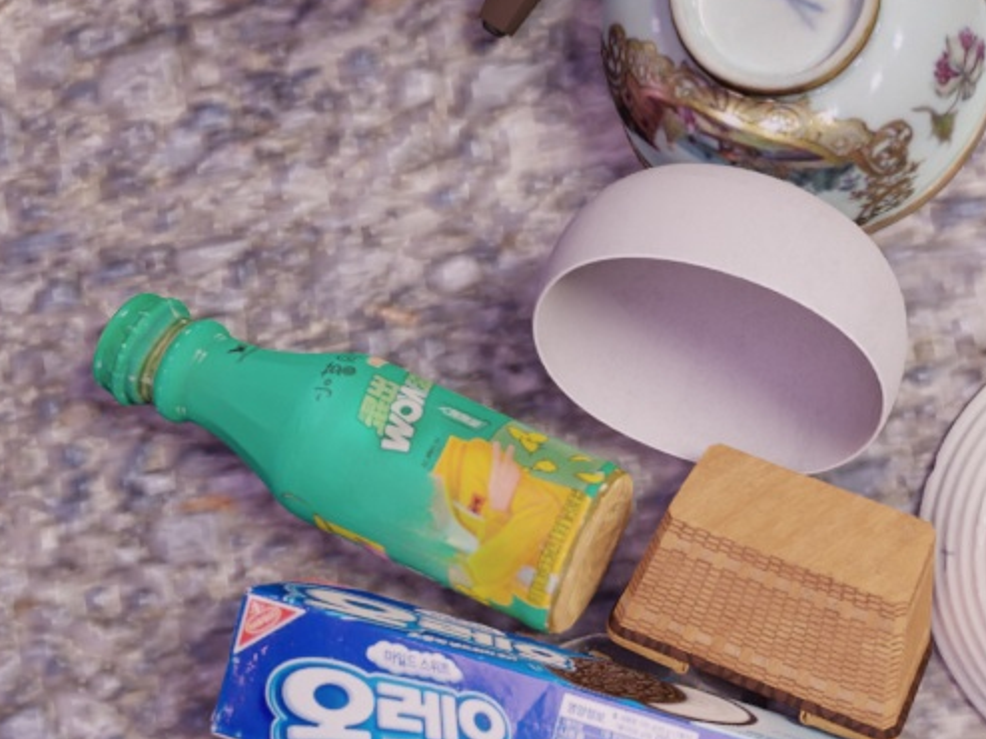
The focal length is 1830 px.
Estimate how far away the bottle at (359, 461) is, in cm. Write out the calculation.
Edges: (104, 325), (608, 567)
True span ≈ 21.3 cm
Span in the image = √((608 − 104)² + (567 − 325)²) = 559 px
Distance from the camera = focal length × true span / span in the image = 1830 × 21.3 / 559 = 69.7 cm
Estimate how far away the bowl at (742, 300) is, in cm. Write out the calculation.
Edges: (532, 322), (907, 322)
True span ≈ 13.4 cm
Span in the image = 907 − 532 = 375 px
Distance from the camera = focal length × true span / span in the image = 1830 × 13.4 / 375 = 65.4 cm
